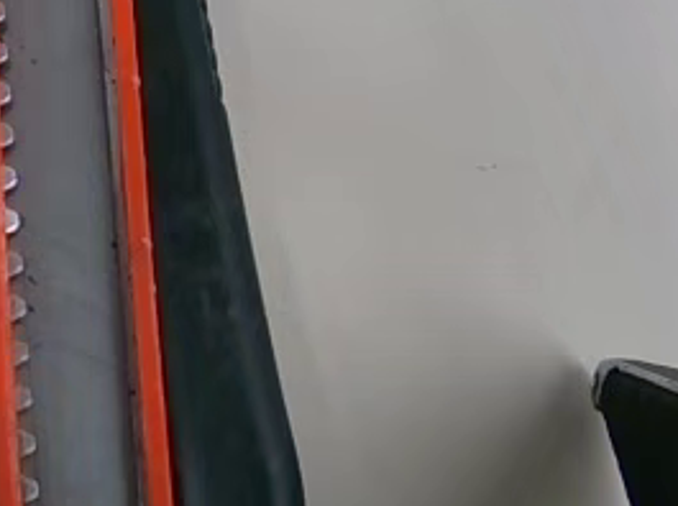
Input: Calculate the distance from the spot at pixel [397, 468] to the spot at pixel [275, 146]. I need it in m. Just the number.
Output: 0.036
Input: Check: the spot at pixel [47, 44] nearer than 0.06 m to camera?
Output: No
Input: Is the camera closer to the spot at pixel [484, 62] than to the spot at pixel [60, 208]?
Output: No
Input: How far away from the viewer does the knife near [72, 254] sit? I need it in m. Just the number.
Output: 0.091
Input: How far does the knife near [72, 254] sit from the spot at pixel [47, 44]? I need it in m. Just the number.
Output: 0.022
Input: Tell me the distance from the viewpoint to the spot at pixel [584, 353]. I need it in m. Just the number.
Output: 0.107
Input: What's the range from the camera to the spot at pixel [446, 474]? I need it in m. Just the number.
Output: 0.101
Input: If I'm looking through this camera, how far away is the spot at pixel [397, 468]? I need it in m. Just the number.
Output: 0.101
